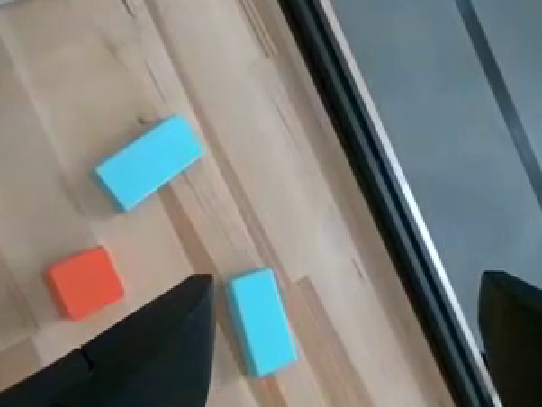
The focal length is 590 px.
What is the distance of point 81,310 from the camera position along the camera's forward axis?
0.297m

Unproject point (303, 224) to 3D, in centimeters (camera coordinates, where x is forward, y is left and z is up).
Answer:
(40.0, -2.3, -1.4)

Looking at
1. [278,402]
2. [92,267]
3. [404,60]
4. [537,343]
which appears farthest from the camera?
[404,60]

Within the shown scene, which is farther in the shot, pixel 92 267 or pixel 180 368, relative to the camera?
pixel 92 267

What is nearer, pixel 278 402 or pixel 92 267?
pixel 92 267

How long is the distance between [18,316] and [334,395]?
0.204m

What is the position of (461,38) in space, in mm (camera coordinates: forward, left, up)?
(1843, -617, 532)

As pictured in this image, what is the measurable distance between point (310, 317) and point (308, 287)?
0.020 metres

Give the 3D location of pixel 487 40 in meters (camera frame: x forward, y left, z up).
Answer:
(1.902, -0.723, 0.544)

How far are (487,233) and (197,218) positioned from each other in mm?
1578

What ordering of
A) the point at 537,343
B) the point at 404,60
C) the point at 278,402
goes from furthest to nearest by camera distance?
the point at 404,60 → the point at 278,402 → the point at 537,343

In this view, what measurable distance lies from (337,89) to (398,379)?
21.4cm

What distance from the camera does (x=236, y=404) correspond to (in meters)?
0.359

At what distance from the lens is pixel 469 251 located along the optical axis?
172.1 centimetres

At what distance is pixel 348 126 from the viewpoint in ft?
1.371

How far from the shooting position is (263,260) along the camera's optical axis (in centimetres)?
38.2

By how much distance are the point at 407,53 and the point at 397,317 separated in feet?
4.682

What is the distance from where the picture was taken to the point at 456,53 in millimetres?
1818

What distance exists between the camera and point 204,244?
36.4cm

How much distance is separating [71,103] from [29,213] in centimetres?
6.7

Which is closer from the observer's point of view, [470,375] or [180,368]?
[180,368]

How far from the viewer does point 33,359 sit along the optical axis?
12.21 inches

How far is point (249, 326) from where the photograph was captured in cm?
35.3
